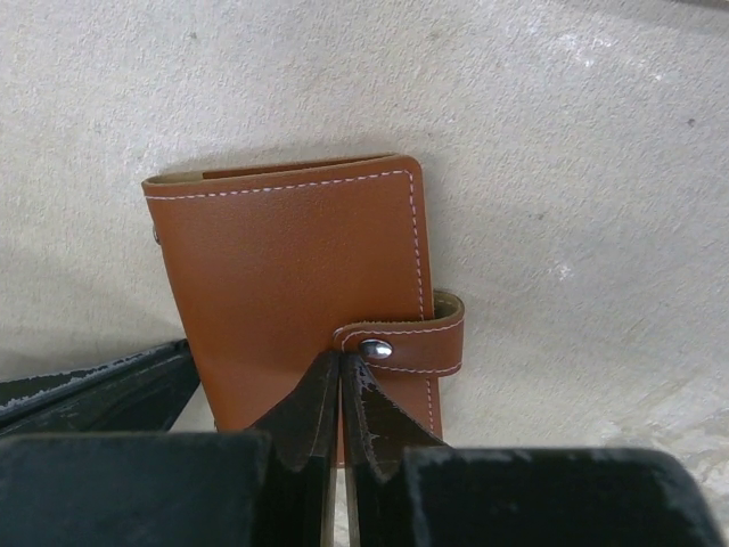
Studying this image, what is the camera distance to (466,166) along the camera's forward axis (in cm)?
13.6

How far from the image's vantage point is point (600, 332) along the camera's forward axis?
15.6 cm

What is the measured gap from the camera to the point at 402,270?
5.44 inches

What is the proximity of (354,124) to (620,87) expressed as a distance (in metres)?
0.07

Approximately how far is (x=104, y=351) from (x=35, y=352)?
0.092 ft

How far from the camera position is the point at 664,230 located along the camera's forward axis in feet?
0.46

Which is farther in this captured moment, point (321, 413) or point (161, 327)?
point (161, 327)

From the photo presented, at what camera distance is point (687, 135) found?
129 mm

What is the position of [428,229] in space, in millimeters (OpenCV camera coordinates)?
(18, -13, 145)

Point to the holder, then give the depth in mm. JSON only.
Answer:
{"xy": [294, 274], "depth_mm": 139}

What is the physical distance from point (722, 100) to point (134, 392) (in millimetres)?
179

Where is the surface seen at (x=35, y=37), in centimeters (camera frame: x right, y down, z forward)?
(-8.8, -6.3, 12.9)

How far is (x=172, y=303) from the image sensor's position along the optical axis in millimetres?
163

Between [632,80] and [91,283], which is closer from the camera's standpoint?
[632,80]

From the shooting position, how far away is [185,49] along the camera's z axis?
128mm

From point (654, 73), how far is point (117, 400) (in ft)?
0.56

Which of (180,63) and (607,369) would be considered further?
(607,369)

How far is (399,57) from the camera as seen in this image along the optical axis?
12.5 centimetres
